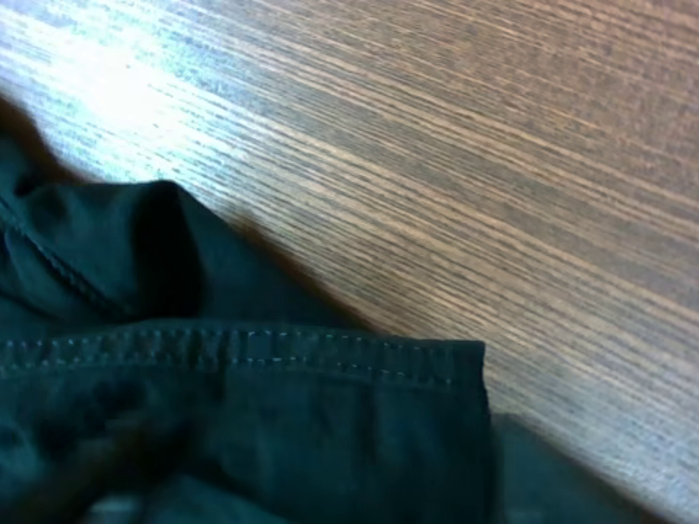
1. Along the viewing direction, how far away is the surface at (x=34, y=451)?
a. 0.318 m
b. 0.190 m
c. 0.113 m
c
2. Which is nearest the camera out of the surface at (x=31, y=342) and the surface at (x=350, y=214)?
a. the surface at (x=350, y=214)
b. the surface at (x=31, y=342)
b
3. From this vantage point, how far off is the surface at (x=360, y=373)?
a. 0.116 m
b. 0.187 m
a
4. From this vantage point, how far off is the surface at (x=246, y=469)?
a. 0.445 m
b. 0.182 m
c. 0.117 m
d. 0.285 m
c
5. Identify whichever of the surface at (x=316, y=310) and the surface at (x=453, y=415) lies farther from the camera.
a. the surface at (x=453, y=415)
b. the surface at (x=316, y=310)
b
